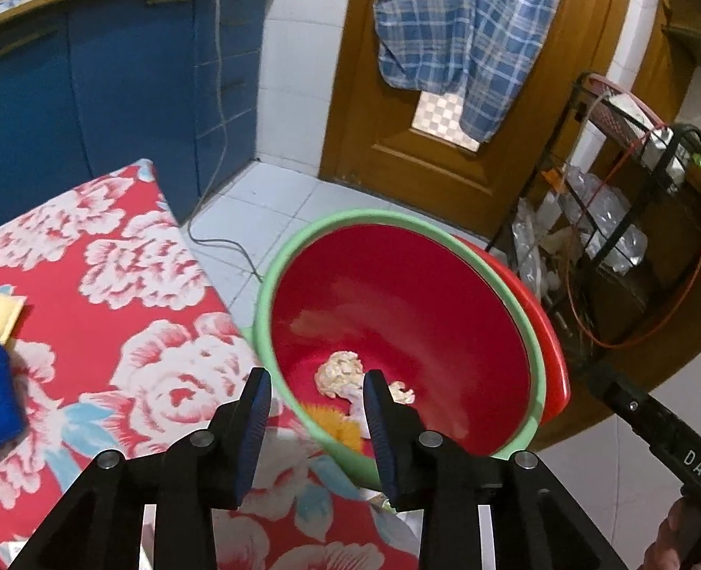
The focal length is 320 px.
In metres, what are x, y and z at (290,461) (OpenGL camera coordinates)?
(-0.028, -0.088, -0.141)

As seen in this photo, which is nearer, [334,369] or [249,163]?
[334,369]

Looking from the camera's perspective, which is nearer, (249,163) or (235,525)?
(235,525)

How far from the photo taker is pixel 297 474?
137 millimetres

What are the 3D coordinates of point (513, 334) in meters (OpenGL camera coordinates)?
(0.159, -0.046, -0.280)

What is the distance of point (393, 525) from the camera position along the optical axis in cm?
13.1

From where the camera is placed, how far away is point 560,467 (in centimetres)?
59.9

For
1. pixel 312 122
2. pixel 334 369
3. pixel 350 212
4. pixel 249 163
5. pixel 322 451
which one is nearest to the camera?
pixel 322 451

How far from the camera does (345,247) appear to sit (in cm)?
30.8

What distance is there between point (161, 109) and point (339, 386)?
78.4 cm

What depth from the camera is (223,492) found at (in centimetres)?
5.9

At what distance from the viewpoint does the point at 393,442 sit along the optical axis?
3.17 inches

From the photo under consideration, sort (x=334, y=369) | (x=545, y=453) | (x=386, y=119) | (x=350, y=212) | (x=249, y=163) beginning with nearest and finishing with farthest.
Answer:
(x=350, y=212) < (x=334, y=369) < (x=545, y=453) < (x=386, y=119) < (x=249, y=163)

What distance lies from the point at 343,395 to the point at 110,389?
0.32 m

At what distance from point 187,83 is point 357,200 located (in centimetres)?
77.7

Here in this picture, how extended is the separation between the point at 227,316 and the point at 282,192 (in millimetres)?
1090

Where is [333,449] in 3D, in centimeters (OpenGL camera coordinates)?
(-0.8, -9.0, -15.9)

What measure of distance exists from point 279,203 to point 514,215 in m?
0.81

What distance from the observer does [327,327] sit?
1.323 feet

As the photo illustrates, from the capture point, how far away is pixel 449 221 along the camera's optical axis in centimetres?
126.7

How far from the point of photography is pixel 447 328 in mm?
363

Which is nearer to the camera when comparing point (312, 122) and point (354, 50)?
point (354, 50)

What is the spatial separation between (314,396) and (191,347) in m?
0.28
